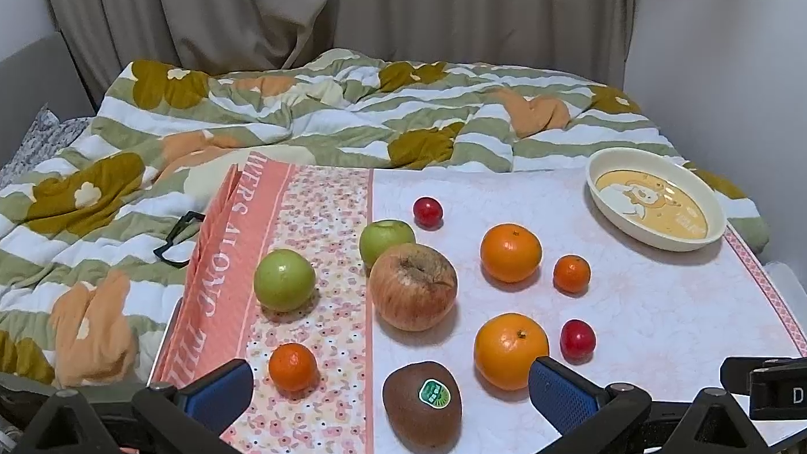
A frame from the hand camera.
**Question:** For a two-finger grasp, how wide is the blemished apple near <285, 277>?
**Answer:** 5.4 cm.

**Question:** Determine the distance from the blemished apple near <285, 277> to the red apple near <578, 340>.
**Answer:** 24.9 cm.

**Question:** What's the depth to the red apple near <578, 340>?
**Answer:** 32.1 cm.

